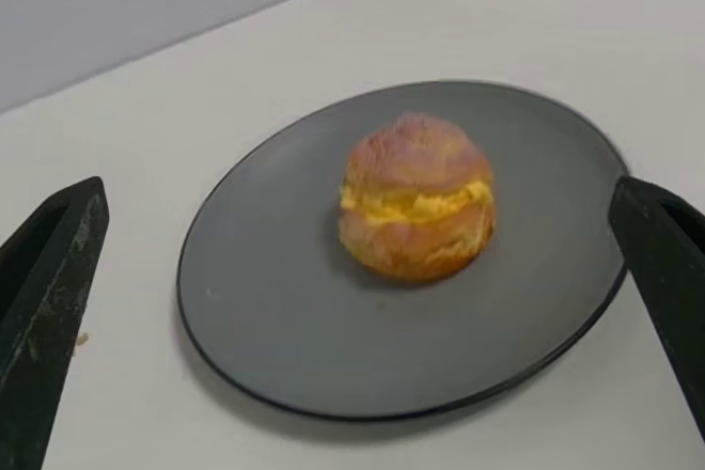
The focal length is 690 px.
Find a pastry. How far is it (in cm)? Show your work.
Position in the image: (417, 197)
Endpoints: (412, 282), (424, 114)
Size in pixels = √((424 - 412)² + (282 - 114)²) = 168 px
Physical size ≈ 7.6 cm
Depth = focal length × physical size / size in pixels = 690 × 7.6 / 168 = 31.2 cm
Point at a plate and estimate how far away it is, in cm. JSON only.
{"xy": [281, 328], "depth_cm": 32.4}
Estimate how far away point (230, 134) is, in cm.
47.9
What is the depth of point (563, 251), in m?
0.304
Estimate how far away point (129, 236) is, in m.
0.431
